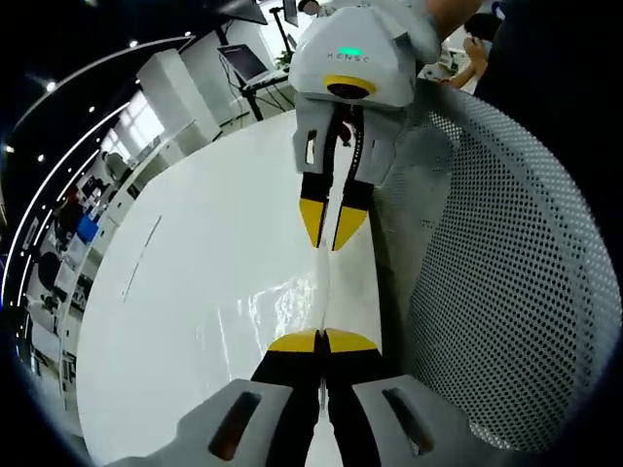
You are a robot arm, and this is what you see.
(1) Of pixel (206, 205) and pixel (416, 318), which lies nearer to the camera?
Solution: pixel (416, 318)
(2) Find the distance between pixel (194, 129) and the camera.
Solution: 3.413 m
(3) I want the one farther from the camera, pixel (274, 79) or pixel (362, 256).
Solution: pixel (274, 79)
